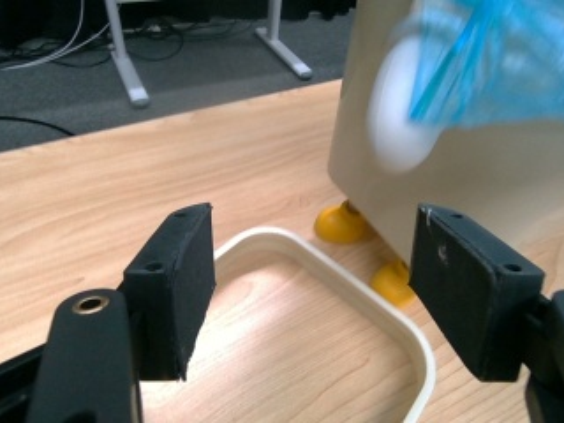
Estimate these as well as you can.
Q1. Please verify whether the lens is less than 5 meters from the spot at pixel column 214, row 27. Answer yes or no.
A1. yes

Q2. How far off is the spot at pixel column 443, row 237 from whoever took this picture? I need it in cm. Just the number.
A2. 9.0

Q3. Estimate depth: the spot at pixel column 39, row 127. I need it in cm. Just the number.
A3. 133.0

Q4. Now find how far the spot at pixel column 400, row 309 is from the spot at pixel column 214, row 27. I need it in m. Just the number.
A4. 2.050

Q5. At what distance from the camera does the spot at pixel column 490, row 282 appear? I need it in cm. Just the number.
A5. 7.2

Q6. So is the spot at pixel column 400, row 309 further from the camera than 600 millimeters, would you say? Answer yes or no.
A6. no

